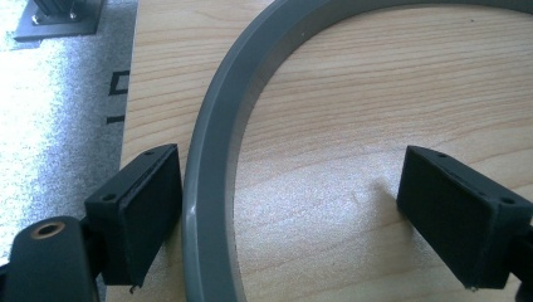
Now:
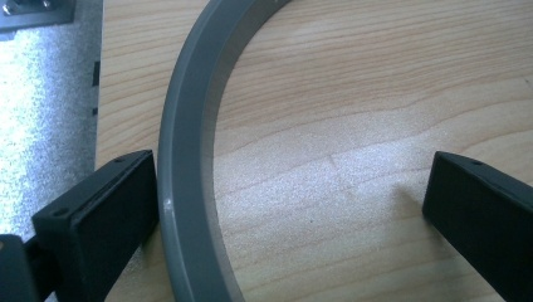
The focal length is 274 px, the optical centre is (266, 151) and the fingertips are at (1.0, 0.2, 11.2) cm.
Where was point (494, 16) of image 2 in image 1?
[522, 59]
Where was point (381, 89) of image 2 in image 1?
[406, 128]
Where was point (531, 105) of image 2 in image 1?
out of view
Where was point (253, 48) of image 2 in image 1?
[278, 79]
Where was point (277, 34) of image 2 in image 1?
[302, 67]
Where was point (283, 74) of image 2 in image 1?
[308, 108]
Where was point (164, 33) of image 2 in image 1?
[191, 60]
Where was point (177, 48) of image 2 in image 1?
[205, 75]
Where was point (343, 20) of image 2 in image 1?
[369, 56]
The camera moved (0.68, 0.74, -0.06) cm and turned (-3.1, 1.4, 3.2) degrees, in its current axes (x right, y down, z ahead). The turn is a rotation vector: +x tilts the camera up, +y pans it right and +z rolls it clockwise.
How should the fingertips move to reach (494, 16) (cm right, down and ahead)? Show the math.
In image 1: (522, 59)
Lens distortion: small
Corrected for the turn = (522, 59) rotated by (3.1, -1.4, -3.2) degrees = (509, 30)
Disparity in x = 509 − 494 = 15 px
Pixels from centre = 509 − 266 = 243 px
Depth = (focal length × move right − pixels from centre × move ahead) / disparity = (274 × 0.68 − 243 × (-0.06)) / 15 = (186.32 − (-14.58)) / 15 = 200.9 / 15 = 13.4 cm
Right of the camera = (x − centre x) × depth / focal length = (494 − 266) × 13.4 / 274 = 11.2 cm
Down from the camera = (y − centre y) × depth / focal length = (16 − 151) × 13.4 / 274 = -6.6 cm
Offset = (right, down, depth) − fingertips = (11.2, -6.6, 13.4) − (1.0, 0.2, 11.2) = (10.2, -6.8, 2.2) cm
If I closed now, would that point be between the fingertips? no
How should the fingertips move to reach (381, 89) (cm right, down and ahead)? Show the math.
In image 1: (406, 128)
Lens distortion: small
Corrected for the turn = (406, 128) rotated by (3.1, -1.4, -3.2) degrees = (397, 106)
Disparity in y = 106 − 89 = 17 px
Pixels from centre = 106 − 151 = -45 px
Depth = (focal length × move down − pixels from centre × move ahead) / disparity = (274 × 0.74 − (-45) × (-0.06)) / 17 = (202.76 − 2.7) / 17 = 200.06 / 17 = 11.8 cm
Right of the camera = (x − centre x) × depth / focal length = (381 − 266) × 11.8 / 274 = 5.0 cm
Down from the camera = (y − centre y) × depth / focal length = (89 − 151) × 11.8 / 274 = -2.7 cm
Offset = (right, down, depth) − fingertips = (5.0, -2.7, 11.8) − (1.0, 0.2, 11.2) = (4.0, -2.9, 0.6) cm
If I closed now, would that point be between the fingertips? no
